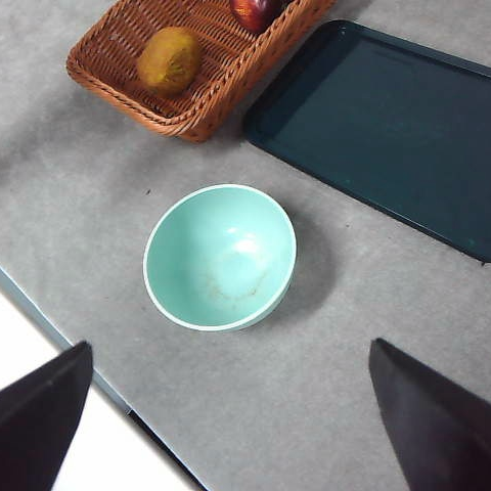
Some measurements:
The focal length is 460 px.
The basket and the teal bowl: which is further from the camera? Return JSON.

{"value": "basket"}

From this photo, how wide is the brown oval fruit in millimeters? Return JSON.

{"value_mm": 56}

depth of the dark flat plate
Answer in millimeters. Return JSON.

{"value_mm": 402}

